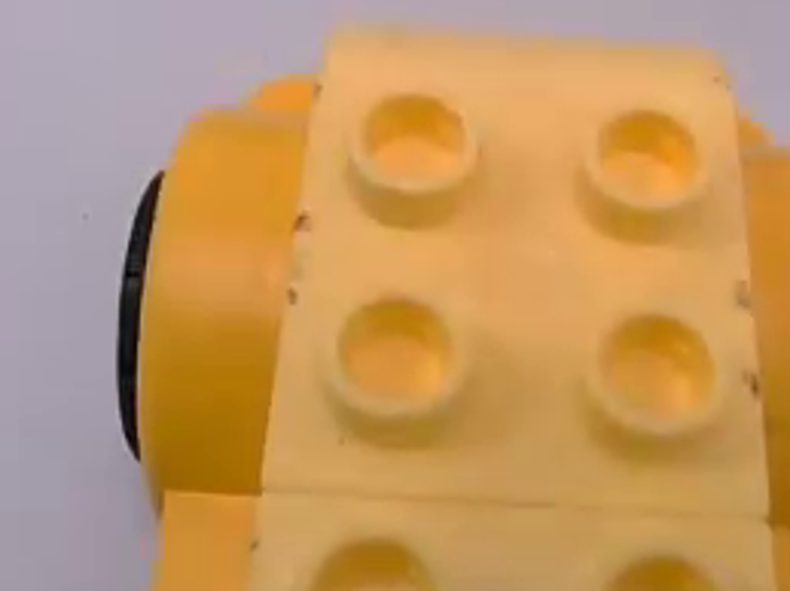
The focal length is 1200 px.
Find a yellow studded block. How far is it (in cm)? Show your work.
Location: (513, 327)
Endpoints: (289, 260), (749, 284)
Size in the image = √((749 - 289)² + (284 - 260)²) = 461 px
True size ≈ 2.8 cm
Depth = focal length · true size / size in the image = 1200 · 2.8 / 461 = 7.3 cm
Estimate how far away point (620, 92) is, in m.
0.08
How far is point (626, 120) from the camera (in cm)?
7.9
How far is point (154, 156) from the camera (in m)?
0.13
